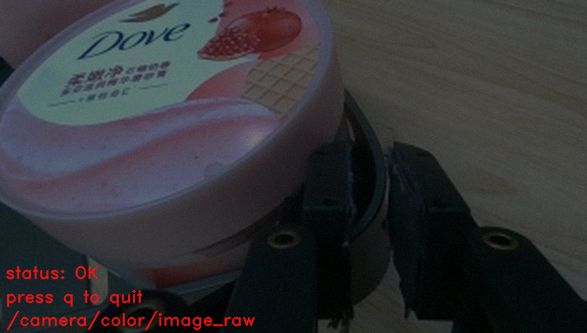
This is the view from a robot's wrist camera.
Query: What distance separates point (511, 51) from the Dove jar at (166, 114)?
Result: 0.167m
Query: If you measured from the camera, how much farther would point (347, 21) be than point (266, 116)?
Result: 0.147m
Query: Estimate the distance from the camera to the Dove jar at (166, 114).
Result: 0.096m
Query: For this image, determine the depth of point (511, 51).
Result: 0.185m
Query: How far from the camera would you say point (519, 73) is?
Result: 0.175m
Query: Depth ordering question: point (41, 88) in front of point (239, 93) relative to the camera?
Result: no
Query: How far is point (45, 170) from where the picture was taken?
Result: 0.095m
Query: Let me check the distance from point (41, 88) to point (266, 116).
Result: 0.073m
